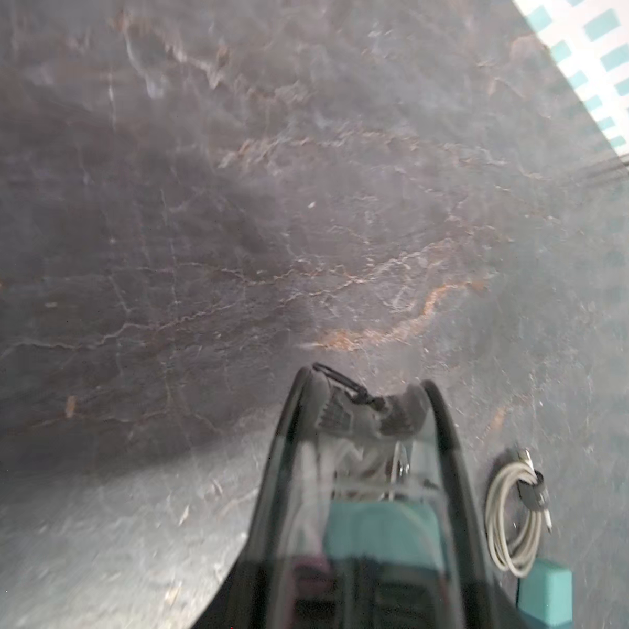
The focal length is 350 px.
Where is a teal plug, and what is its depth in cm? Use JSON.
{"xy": [548, 586], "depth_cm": 26.5}
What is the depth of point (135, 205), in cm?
12.7
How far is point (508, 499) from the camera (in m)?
0.280
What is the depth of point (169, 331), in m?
0.131
